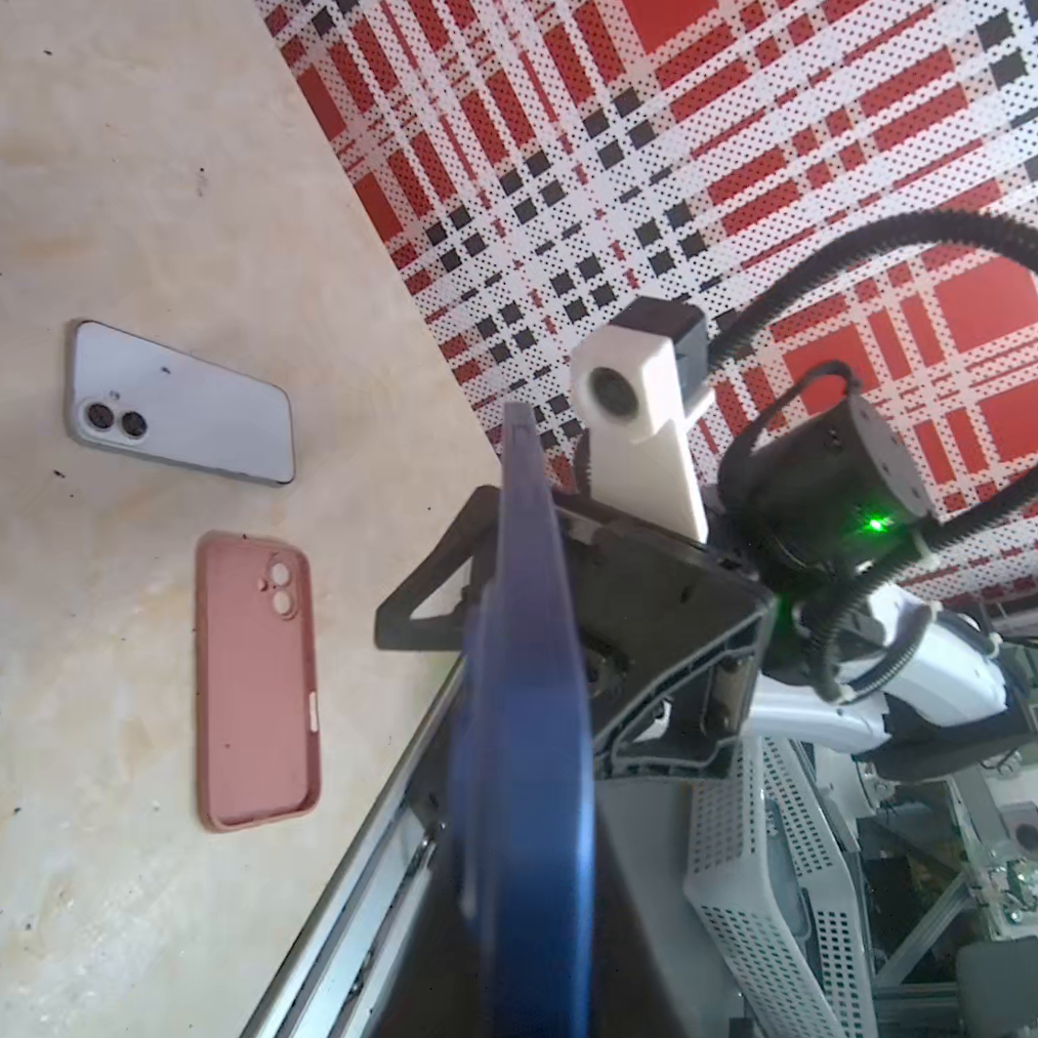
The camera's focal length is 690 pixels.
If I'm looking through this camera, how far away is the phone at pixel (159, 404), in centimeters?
41.0 cm or so.
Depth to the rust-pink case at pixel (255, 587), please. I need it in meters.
The camera is 0.428 m from the rust-pink case at pixel (255, 587).
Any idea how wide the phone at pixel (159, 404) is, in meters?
Looks like 0.067 m.
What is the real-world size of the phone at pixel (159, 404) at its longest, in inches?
Roughly 5.5 in.
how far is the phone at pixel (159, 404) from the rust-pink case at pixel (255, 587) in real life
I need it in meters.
Close to 0.118 m.
